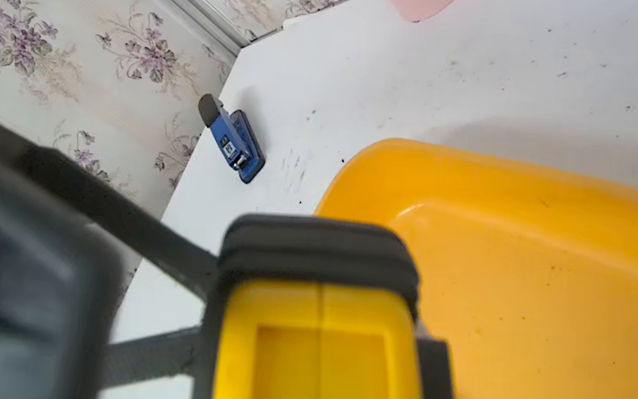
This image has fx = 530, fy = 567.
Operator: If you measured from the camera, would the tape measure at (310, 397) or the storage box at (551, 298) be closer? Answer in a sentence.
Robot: Comparing the tape measure at (310, 397) with the storage box at (551, 298), the nearer to the camera is the tape measure.
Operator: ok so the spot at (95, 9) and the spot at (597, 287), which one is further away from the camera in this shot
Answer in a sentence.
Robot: Between the spot at (95, 9) and the spot at (597, 287), the greater distance from the camera belongs to the spot at (95, 9).
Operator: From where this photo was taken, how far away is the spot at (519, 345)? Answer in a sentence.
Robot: The estimated depth of the spot at (519, 345) from the camera is 0.32 metres.
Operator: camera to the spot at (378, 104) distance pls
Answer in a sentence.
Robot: The distance from the camera to the spot at (378, 104) is 0.53 metres.
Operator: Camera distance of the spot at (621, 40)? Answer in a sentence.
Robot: Measured from the camera, the spot at (621, 40) is 0.37 metres away.
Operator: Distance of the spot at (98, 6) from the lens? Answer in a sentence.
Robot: The distance from the camera to the spot at (98, 6) is 0.77 metres.
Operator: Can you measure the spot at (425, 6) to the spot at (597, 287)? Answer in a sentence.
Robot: The spot at (425, 6) and the spot at (597, 287) sit about 0.32 metres from each other.
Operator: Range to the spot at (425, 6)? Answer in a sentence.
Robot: The spot at (425, 6) has a depth from the camera of 0.53 metres.
